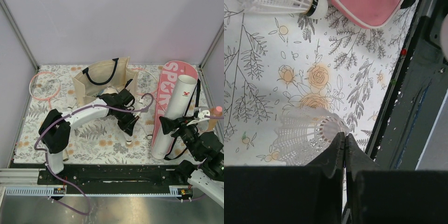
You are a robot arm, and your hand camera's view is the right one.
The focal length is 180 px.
Give me the depth of the mat at (253, 70).
Answer:
20.0cm
In this picture, how far from the camera is the surface at (398, 164)?
Answer:
34.3cm
Work out how far the surface at (366, 169) is from the camera's viewpoint.
Answer:
7.5cm
Find the depth of the surface at (334, 164).
Answer:
8.3cm
From where this photo was taken, how far away is the surface at (299, 51)?
Answer:
21.3cm
What's farther from the viewpoint: the surface at (303, 98) or the surface at (270, 44)?
Answer:
The surface at (303, 98)
what depth is the surface at (296, 44) at
Answer:
21.0cm
